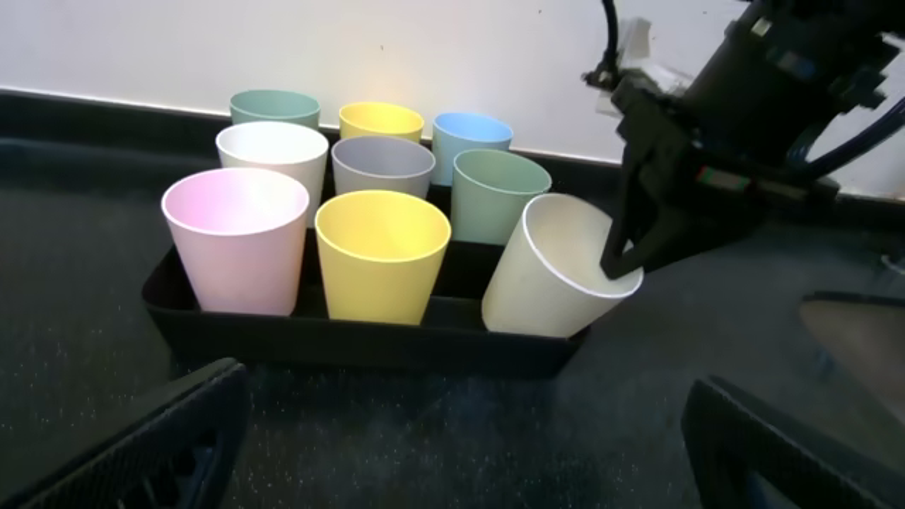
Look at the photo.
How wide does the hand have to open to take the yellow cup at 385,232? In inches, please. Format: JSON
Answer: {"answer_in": 2.6}
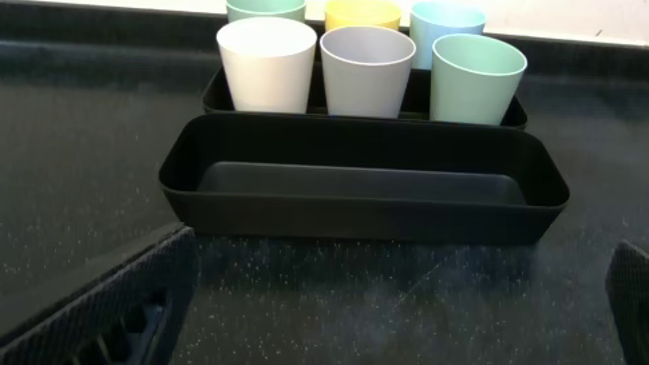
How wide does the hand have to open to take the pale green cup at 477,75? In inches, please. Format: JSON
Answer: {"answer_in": 2.5}
